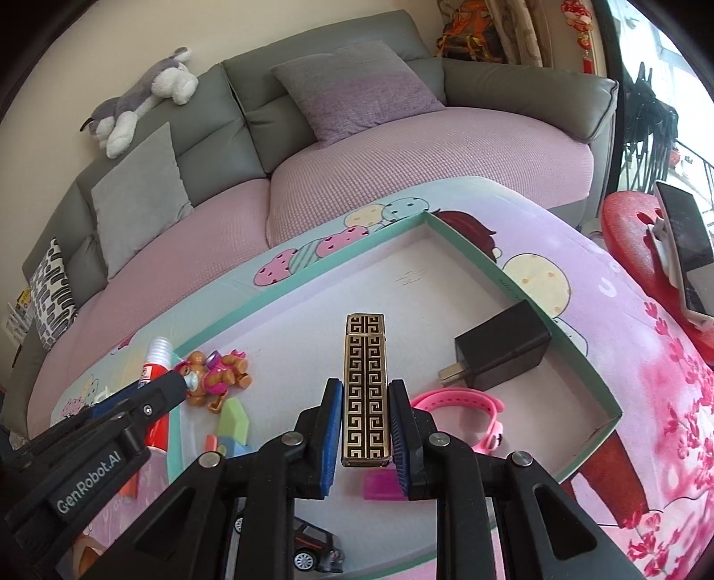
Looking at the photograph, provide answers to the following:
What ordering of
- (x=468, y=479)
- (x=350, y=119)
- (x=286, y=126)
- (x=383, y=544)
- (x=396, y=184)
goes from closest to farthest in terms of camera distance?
(x=468, y=479), (x=383, y=544), (x=396, y=184), (x=350, y=119), (x=286, y=126)

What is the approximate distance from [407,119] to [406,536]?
0.849 metres

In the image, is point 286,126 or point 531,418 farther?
point 286,126

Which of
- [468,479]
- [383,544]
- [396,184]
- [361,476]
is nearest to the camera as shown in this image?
[468,479]

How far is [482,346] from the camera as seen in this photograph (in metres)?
0.137

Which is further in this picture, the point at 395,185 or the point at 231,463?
the point at 395,185

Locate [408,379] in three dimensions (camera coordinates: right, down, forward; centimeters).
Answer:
(3.1, 4.4, 18.0)

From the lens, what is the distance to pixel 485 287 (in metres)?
0.202

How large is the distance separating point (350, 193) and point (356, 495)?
1.358 feet

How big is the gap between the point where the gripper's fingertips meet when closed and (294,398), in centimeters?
8.9

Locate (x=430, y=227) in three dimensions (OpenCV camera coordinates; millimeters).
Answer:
(65, -83, 245)

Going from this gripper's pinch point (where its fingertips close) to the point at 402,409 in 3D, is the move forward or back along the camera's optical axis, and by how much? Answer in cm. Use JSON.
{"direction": "back", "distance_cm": 3.6}

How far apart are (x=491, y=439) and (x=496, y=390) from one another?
4.0cm

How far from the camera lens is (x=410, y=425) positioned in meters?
0.084

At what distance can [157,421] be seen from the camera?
10.9 cm

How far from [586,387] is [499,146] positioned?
0.496 m

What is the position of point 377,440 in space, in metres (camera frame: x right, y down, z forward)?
(0.006, 0.047, 0.096)

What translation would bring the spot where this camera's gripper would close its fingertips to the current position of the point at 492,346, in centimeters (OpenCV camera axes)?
(6.9, -2.0, 0.5)

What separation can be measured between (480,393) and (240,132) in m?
1.002

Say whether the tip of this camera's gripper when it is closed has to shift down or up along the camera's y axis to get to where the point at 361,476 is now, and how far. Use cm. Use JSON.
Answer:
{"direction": "down", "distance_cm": 6.3}

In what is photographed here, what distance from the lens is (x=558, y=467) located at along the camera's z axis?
11.2 cm

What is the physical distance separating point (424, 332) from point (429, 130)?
1.783ft

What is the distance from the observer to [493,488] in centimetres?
6.0

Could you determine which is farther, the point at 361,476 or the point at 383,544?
the point at 361,476

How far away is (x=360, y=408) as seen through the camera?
4.18 inches

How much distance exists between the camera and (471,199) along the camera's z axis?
288 millimetres

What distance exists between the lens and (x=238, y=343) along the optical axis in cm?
24.9
